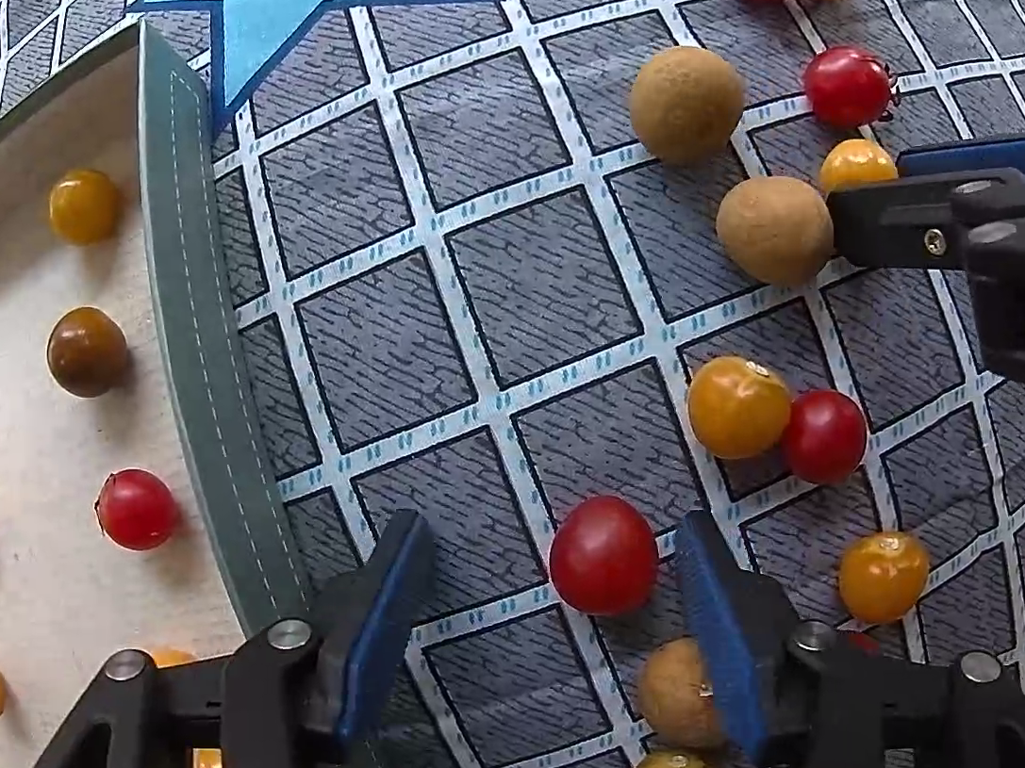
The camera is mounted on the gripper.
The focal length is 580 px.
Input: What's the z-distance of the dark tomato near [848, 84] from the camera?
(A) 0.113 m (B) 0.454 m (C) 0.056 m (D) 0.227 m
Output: (A)
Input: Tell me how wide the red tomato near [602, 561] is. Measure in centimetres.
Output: 2.1 cm
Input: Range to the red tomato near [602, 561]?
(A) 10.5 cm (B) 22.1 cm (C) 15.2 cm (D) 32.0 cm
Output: (A)
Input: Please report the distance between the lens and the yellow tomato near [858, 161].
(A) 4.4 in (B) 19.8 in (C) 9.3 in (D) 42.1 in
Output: (A)
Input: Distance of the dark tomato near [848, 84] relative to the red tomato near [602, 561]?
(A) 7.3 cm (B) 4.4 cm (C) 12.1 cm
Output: (C)
